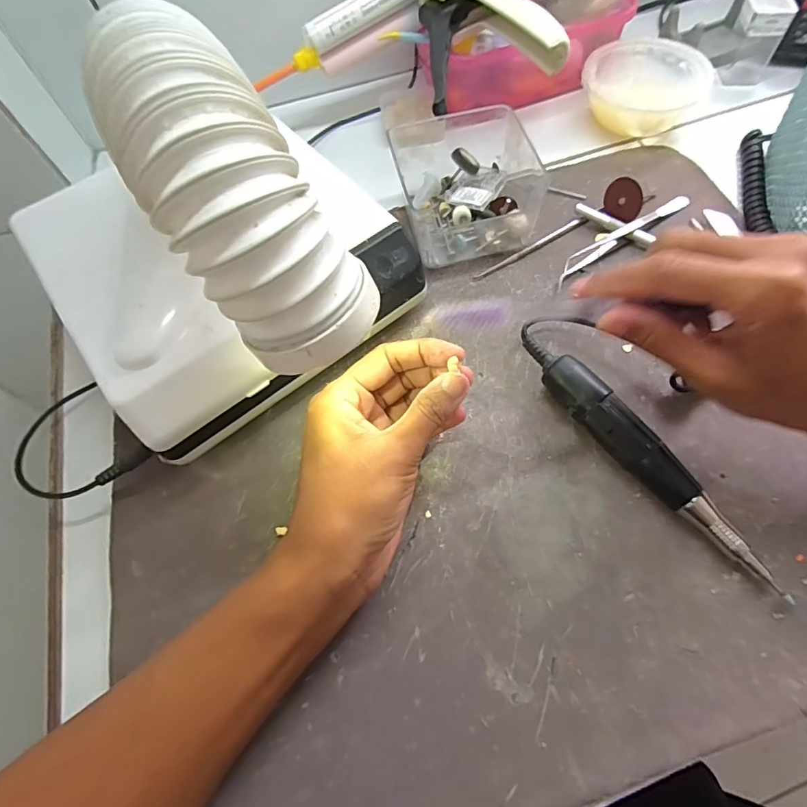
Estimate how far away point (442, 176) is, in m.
0.337
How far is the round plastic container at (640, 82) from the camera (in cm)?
42.2
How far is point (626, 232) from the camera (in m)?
0.355
